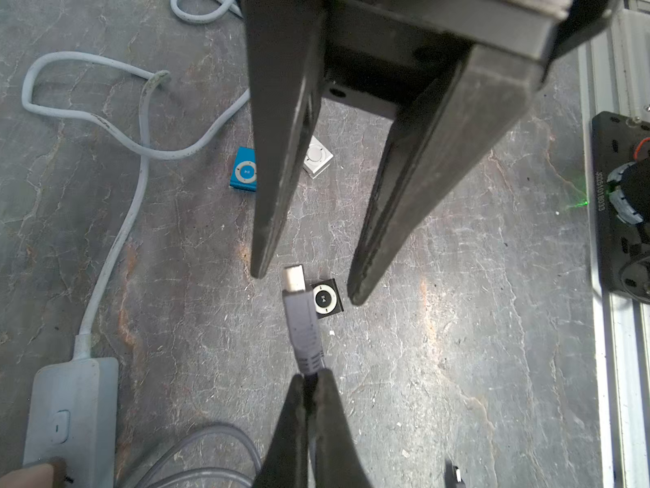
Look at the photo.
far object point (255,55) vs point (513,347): Point (513,347)
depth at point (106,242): 236 millimetres
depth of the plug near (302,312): 90 millimetres
